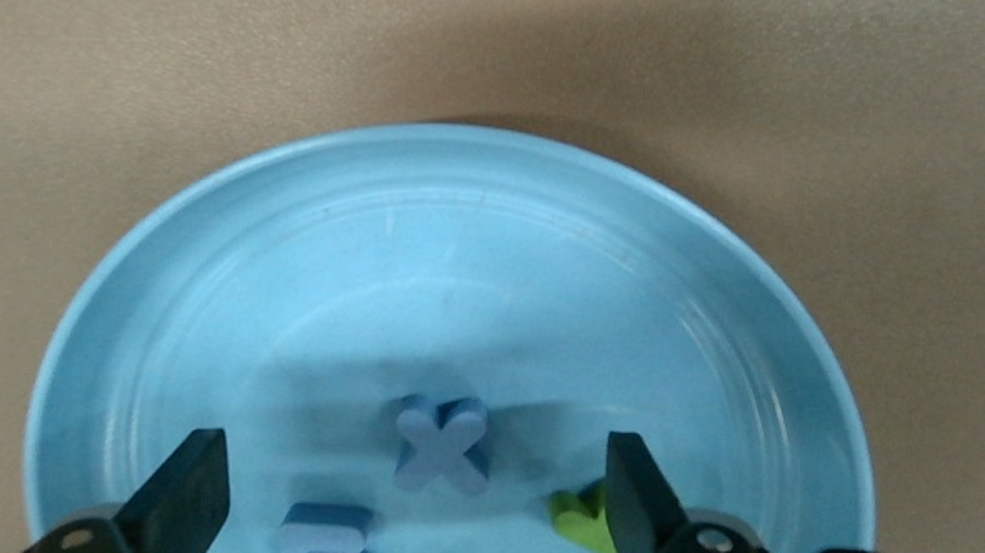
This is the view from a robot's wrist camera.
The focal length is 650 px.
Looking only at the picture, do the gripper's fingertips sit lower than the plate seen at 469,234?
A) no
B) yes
B)
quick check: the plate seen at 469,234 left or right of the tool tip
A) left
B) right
B)
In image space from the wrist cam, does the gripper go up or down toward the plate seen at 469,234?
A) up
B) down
A)
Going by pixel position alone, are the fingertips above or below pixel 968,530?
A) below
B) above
B)
